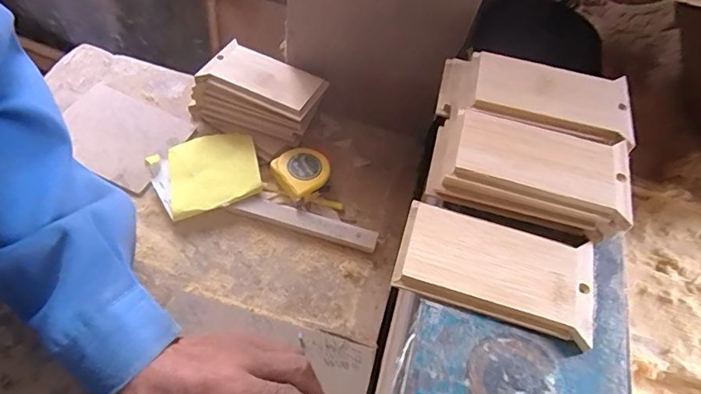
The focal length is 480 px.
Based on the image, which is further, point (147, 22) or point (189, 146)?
point (147, 22)

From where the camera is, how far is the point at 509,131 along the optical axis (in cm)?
34.2

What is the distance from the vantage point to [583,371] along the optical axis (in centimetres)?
28.2

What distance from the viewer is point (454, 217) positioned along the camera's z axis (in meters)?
0.323

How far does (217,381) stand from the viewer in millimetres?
316

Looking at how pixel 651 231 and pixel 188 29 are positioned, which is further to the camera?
pixel 188 29

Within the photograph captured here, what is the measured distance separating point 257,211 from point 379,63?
203 millimetres

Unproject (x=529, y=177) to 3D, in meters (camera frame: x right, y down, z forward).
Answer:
(0.120, -0.013, 0.323)

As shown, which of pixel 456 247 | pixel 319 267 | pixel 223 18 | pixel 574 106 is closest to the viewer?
pixel 456 247

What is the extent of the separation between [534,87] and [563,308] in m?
0.173

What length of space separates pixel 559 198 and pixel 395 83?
0.834ft

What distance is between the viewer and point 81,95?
21.63 inches

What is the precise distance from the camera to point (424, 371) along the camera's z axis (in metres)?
0.274

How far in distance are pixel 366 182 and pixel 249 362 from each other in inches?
9.77

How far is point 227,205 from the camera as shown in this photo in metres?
0.474

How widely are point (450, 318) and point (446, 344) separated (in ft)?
0.054

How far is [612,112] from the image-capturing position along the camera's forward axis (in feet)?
1.201

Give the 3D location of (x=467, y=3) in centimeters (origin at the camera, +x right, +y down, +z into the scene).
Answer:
(10.3, -17.0, 42.2)

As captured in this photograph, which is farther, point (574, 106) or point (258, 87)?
point (258, 87)

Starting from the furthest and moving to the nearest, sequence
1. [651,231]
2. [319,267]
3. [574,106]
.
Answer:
[651,231]
[319,267]
[574,106]

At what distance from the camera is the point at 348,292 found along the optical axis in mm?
456

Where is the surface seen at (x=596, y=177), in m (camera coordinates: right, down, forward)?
(0.168, -0.013, 0.329)

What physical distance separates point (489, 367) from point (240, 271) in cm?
25.9
